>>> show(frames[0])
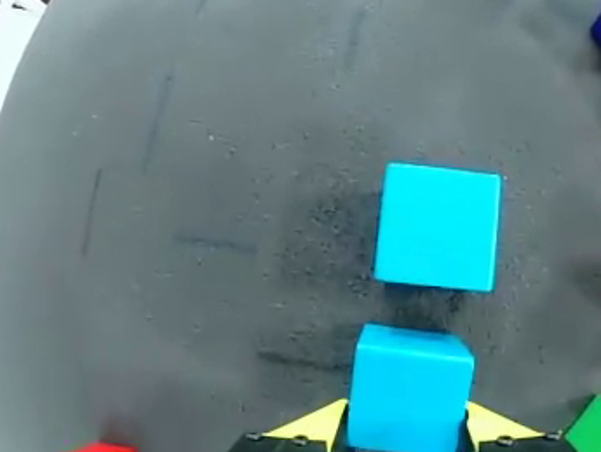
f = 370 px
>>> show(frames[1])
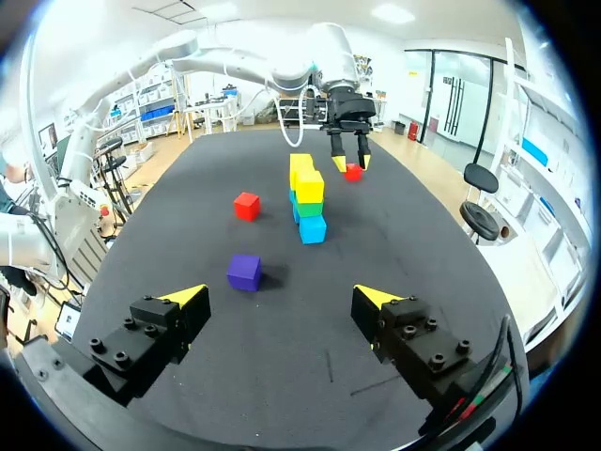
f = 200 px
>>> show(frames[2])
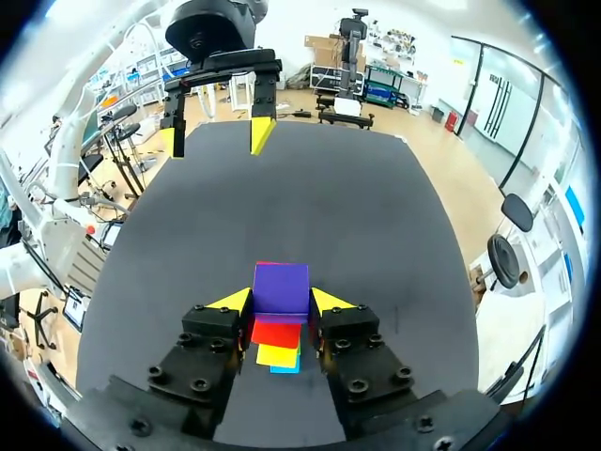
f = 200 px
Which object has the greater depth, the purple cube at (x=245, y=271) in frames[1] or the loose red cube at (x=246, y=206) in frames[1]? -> The loose red cube.
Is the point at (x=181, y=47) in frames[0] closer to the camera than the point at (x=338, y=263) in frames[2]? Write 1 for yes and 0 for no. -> 1
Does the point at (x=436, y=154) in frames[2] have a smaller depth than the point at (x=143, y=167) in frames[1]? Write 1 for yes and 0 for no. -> 1
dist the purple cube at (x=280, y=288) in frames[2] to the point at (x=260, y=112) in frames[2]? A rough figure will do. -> ~15 centimetres.
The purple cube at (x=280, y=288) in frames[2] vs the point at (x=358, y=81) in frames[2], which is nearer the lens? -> The purple cube at (x=280, y=288) in frames[2].
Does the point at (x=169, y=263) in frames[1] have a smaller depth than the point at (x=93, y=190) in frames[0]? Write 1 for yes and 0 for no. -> 0
